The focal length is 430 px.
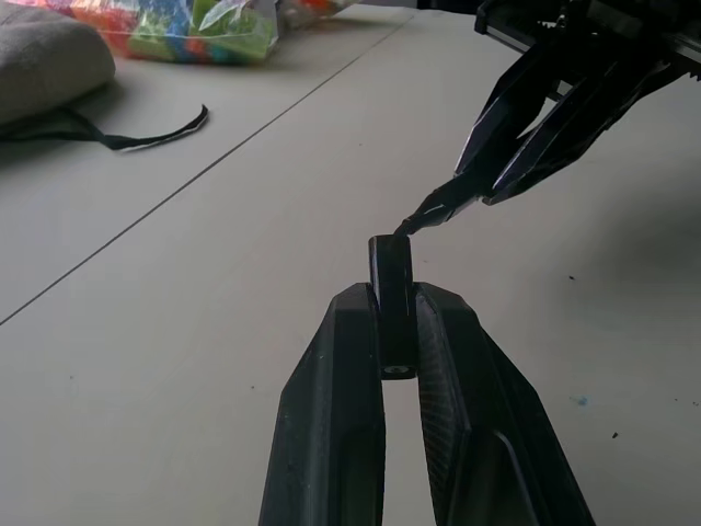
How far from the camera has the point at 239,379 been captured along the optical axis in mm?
134

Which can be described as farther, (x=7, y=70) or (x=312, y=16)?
(x=312, y=16)

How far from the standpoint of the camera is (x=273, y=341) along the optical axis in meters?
0.146

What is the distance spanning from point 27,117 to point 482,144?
10.14 inches

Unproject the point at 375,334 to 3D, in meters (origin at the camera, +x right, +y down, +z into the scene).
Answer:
(0.004, 0.012, 0.074)

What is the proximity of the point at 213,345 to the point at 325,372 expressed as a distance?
89mm

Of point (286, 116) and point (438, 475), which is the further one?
point (286, 116)

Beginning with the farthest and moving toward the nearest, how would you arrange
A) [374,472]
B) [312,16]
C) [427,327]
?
[312,16], [427,327], [374,472]

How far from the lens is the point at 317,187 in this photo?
0.220m

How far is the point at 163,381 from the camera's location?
0.438 feet

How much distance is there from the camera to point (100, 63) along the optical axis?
0.293 metres

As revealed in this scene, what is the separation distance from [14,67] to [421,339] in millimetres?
278

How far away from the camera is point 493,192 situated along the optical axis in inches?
5.50

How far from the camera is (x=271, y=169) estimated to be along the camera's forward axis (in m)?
0.234

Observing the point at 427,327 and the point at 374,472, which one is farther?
the point at 427,327

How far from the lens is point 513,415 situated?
0.062 metres

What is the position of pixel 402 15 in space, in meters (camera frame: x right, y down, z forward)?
(0.062, -0.298, 0.512)

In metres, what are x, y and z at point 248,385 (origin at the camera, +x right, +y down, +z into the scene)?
(-0.032, 0.037, 0.133)

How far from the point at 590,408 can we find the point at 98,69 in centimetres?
34.2

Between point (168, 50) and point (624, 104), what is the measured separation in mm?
337

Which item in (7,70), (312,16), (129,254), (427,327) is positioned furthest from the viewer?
(312,16)

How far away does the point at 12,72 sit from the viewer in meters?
0.233

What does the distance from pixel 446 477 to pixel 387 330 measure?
0.031 meters
